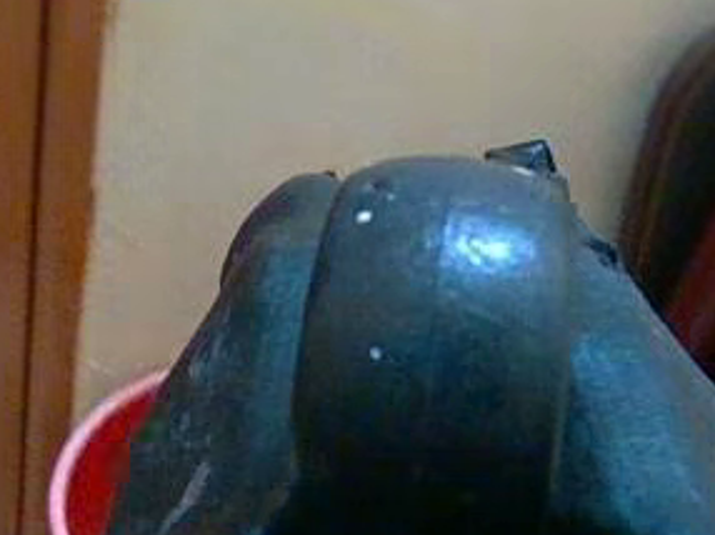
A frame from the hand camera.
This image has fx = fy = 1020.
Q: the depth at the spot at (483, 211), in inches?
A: 2.5 inches.
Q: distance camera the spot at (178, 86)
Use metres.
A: 0.682 metres.
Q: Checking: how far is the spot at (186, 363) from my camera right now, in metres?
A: 0.076 metres.
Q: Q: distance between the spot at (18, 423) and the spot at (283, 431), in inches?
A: 32.7 inches.
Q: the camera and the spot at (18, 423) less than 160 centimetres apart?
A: Yes.
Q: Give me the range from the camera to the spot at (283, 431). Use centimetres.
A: 6.2 centimetres.
